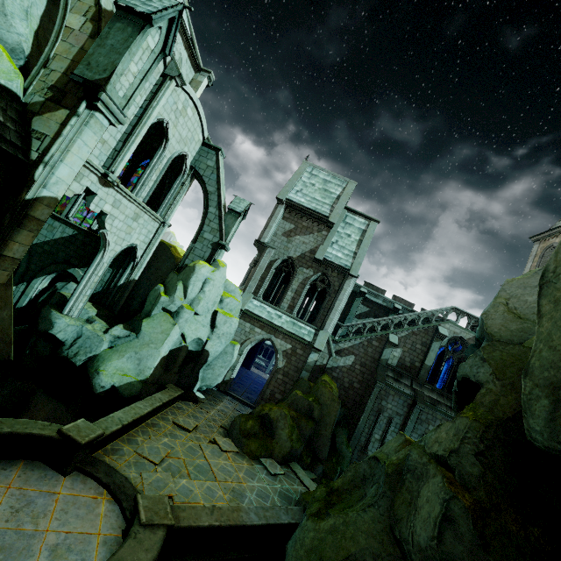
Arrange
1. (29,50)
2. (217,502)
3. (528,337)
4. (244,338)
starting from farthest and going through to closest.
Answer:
(244,338) → (528,337) → (217,502) → (29,50)

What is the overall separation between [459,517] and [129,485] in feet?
29.5

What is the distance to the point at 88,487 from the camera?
8.10 m

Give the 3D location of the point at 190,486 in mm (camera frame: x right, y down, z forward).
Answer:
(-3193, 7305, 9969)

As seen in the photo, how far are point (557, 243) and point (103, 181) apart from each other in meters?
36.0

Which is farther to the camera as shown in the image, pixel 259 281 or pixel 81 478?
pixel 259 281

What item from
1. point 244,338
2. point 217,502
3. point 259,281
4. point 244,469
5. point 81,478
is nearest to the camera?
point 81,478

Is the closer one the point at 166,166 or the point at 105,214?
the point at 105,214

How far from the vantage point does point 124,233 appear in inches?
640

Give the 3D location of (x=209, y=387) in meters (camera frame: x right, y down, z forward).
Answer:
(-4.77, 7.11, 18.73)

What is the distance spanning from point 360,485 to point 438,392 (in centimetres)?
1530

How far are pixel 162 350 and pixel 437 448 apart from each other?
13.0 meters

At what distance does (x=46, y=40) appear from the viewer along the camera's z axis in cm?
796

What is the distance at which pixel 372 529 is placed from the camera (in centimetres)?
740

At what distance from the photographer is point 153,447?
1102cm

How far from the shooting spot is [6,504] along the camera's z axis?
6.63 metres

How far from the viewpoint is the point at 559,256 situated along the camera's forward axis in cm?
634

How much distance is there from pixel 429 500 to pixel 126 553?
6777 millimetres

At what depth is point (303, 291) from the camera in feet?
75.3

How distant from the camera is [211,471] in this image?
11422 millimetres

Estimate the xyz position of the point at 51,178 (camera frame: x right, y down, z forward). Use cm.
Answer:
(-548, -244, 670)

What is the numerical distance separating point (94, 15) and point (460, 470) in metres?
14.5

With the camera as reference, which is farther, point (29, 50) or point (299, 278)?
point (299, 278)
